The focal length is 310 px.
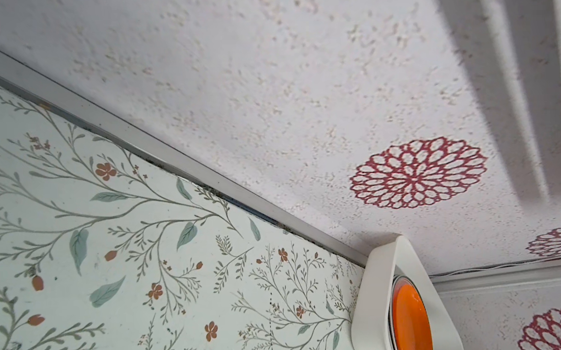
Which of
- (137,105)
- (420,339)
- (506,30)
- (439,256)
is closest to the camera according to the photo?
(506,30)

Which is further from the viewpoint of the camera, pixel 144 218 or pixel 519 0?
pixel 144 218

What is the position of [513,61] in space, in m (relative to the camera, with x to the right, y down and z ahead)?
(0.196, -0.088, 0.268)

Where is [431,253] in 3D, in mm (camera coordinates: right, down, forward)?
(328, 164, 658)

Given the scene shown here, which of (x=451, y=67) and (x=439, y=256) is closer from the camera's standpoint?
(x=451, y=67)

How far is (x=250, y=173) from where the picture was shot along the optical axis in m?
0.41

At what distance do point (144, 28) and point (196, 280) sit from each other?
21.5 centimetres

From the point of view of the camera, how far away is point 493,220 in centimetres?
51.3

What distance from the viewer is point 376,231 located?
22.48 inches

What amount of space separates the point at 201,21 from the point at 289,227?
0.29 metres

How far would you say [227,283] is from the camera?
33.4cm

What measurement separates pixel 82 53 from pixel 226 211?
0.19 meters

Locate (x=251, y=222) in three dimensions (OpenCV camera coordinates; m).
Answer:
(-0.038, 0.058, 0.392)

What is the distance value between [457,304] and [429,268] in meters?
0.12

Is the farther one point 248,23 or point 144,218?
point 144,218

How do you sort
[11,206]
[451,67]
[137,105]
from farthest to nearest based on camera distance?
[137,105]
[451,67]
[11,206]

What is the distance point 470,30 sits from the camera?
0.815ft

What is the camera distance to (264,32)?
257 millimetres

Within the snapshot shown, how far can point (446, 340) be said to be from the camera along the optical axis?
0.65 m

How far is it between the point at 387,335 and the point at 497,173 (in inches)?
9.96

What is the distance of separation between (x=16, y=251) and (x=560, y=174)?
57.7cm

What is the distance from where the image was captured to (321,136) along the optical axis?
0.36m

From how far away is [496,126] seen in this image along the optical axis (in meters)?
0.33
